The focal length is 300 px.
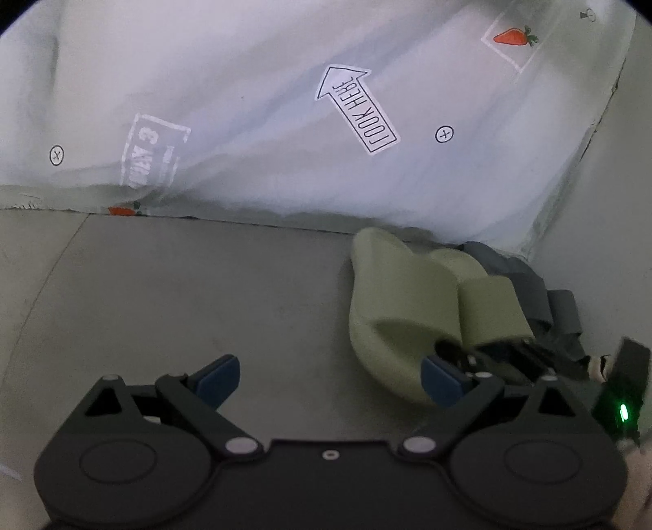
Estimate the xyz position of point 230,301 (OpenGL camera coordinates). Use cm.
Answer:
(-10.4, -1.7, -30.2)

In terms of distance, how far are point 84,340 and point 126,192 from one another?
0.232 meters

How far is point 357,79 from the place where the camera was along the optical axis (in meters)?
0.303

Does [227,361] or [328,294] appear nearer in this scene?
[227,361]

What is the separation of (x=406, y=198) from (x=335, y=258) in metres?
0.152

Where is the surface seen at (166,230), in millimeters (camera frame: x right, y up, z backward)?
(-213, 72, -348)

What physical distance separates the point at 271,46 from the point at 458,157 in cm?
30.6

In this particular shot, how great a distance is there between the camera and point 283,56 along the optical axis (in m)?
0.269

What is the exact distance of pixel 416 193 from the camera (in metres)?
0.441

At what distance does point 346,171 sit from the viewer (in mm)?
397

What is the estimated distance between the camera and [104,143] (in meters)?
0.280

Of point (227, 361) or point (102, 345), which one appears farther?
point (102, 345)

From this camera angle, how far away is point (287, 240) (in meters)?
0.410

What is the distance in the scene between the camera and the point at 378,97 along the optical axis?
1.063ft

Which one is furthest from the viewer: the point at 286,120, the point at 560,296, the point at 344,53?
the point at 560,296

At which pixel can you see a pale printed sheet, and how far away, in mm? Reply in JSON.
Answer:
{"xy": [265, 122], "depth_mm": 327}

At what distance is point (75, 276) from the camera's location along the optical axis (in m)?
0.246

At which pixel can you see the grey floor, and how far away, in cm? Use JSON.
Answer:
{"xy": [183, 294], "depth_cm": 28.7}

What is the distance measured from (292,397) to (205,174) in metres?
0.298
